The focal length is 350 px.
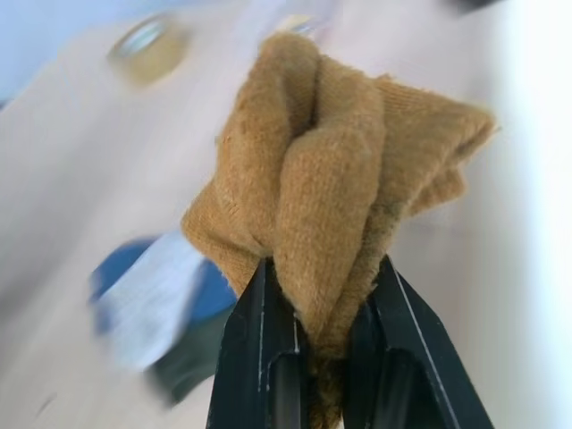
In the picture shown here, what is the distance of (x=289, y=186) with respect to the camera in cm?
6.4

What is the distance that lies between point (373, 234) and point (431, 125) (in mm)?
29

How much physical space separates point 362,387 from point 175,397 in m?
0.236

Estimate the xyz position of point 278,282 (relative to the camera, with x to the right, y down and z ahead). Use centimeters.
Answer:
(-0.1, 1.2, 6.4)

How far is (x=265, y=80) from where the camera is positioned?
0.077 meters

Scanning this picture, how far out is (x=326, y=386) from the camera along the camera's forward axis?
65 mm

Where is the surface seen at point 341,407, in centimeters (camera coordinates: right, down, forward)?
(1.2, 3.7, 6.8)

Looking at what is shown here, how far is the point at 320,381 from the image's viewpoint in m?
0.064

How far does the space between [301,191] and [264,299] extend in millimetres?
20

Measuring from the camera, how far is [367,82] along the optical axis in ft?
0.264

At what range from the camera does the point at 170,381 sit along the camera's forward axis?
24.8cm

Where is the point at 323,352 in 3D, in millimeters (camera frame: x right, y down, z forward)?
(7, 24, 62)

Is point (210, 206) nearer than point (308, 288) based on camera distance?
No

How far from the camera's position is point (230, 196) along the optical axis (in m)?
0.080

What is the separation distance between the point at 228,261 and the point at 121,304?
0.230 m

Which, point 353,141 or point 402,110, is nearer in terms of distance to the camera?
point 353,141

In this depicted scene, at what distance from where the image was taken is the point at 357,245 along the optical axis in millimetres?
62

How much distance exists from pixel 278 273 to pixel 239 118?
33mm

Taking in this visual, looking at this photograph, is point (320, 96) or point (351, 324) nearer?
point (351, 324)

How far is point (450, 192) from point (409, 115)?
2.2cm

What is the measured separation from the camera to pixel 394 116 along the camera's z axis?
0.082 meters
